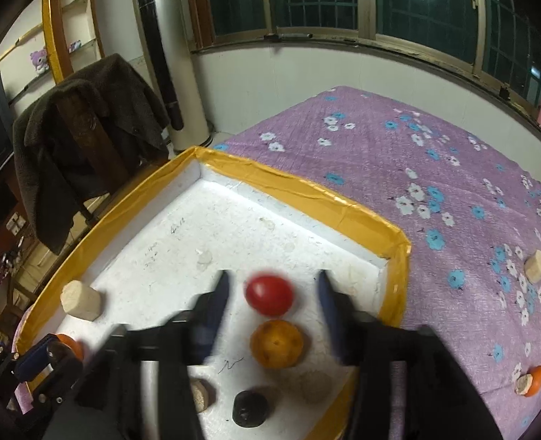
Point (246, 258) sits 169 millimetres from the camera.
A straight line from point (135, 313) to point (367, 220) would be 194 millimetres long.
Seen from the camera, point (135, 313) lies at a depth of 139 millimetres.
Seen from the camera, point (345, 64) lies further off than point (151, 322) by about 732 millimetres.
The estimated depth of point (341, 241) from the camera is 165 millimetres.
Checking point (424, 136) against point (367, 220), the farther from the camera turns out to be point (424, 136).
